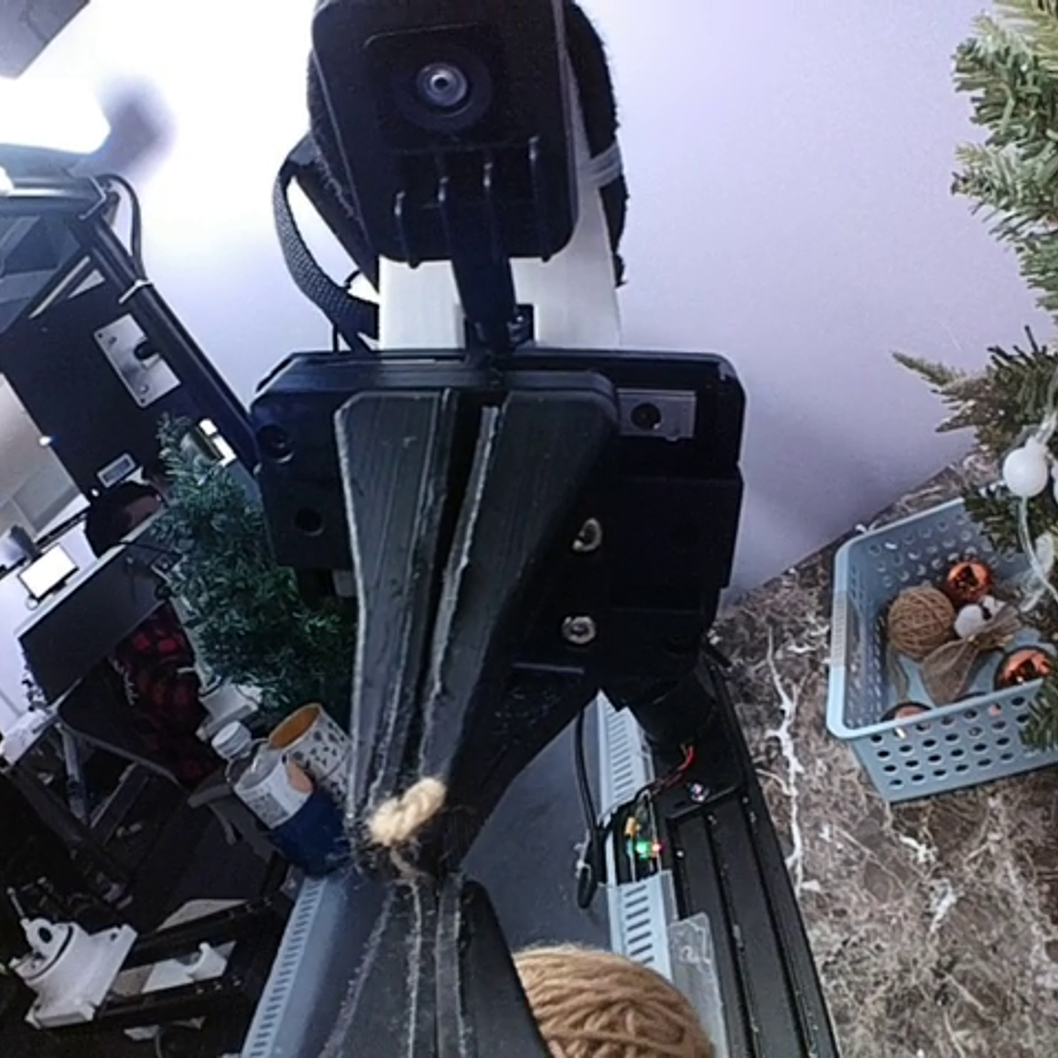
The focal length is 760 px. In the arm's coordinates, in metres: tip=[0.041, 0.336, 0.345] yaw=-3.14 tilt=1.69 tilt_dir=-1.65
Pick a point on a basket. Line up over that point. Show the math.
Basket: pixel (966, 743)
Where the gripper would land: (437, 913)
Error right in the picture: about 0.170 m
Error up in the picture: about 0.227 m
Picture right, in the arm's axes = (cos(yaw), sin(yaw)) = (cos(-3.14), sin(-3.14)) = (-1.000, -0.002)
Picture up, in the arm's axes = (-sin(yaw), cos(yaw)) = (0.002, -1.000)
Move = error right * picture right + error up * picture up = 0.170 * (-1.000, -0.002) + 0.227 * (0.002, -1.000) = (-0.170, -0.227) m
New position = tip + move = (0.041, 0.336) + (-0.170, -0.227) = (-0.129, 0.109) m
Length of the move = sqrt((-0.170)^2 + (-0.227)^2) = 0.284 m
Lined up already (within 0.02 m)? 0.284 >= 0.02, so no
